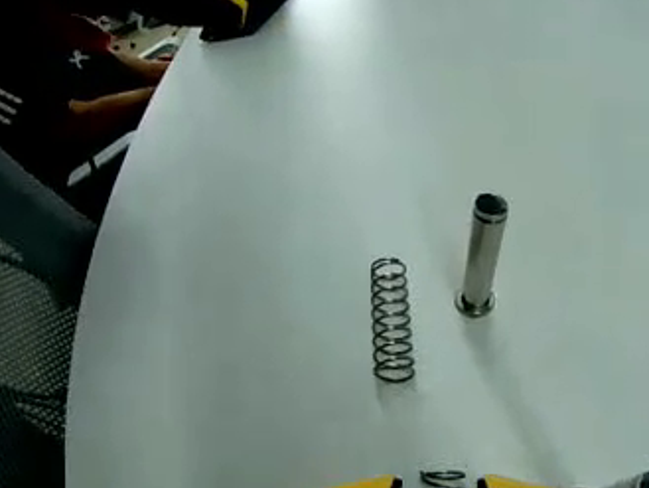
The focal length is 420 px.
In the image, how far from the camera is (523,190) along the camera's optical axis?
0.671 feet

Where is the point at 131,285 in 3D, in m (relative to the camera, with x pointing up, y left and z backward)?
(-0.020, 0.109, -0.214)

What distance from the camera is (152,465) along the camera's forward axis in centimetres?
14.7

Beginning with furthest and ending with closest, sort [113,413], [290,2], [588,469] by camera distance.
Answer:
[290,2] > [113,413] > [588,469]

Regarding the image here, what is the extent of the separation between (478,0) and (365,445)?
0.512 m

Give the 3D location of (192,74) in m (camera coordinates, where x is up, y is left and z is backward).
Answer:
(0.173, 0.146, -0.393)

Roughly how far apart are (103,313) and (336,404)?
0.142 m

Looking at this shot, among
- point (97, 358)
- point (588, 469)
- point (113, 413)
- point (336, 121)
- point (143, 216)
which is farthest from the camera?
point (336, 121)

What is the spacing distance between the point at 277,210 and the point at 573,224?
6.17 inches

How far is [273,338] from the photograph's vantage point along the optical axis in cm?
17.5

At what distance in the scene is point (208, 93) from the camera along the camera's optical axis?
34.9 centimetres

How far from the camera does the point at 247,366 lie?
16.9 cm

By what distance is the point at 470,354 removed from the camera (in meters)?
0.152

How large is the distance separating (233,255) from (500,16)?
15.49 inches

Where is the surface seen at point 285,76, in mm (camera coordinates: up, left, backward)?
(143, 41, -341)

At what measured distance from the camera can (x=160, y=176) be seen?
0.902ft

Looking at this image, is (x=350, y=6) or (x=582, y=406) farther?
(x=350, y=6)

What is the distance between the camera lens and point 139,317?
0.651ft

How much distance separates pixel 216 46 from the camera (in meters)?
0.440

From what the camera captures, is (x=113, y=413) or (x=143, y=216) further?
(x=143, y=216)

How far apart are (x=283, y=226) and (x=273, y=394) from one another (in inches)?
3.54

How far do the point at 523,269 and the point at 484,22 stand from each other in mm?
333
